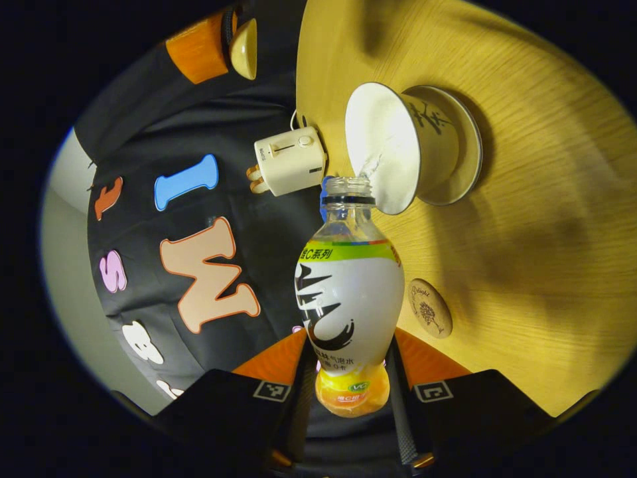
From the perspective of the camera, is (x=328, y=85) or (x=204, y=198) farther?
(x=204, y=198)

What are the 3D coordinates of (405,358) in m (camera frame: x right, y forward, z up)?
(0.043, 0.088, -0.071)

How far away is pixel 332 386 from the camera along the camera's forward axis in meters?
0.10

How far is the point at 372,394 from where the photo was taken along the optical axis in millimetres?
101

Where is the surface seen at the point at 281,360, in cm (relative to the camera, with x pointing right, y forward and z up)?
(-2.3, 9.5, -7.2)

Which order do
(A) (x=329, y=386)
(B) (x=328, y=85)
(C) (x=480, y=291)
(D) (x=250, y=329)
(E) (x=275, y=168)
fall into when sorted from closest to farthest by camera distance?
(A) (x=329, y=386) → (C) (x=480, y=291) → (B) (x=328, y=85) → (E) (x=275, y=168) → (D) (x=250, y=329)

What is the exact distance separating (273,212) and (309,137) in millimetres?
305

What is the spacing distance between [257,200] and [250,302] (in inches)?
14.28

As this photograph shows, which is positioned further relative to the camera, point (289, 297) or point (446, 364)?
point (289, 297)

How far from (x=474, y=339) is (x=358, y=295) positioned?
190 mm

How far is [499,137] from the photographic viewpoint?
7.3 cm

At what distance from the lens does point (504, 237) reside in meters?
0.10

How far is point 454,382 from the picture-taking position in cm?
5.4

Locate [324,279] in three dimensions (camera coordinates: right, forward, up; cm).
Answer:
(0.2, 9.1, -2.0)

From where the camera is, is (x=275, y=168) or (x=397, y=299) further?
(x=275, y=168)

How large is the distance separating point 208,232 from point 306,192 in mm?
355

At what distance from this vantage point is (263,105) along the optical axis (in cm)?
62.8

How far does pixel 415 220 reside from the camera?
21.0 centimetres

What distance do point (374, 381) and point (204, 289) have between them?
2.091 feet

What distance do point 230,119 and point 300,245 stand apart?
59.5 centimetres

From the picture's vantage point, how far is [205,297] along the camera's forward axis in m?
0.59

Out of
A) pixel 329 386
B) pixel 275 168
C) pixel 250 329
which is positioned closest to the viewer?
pixel 329 386

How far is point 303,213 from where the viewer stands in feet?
2.19
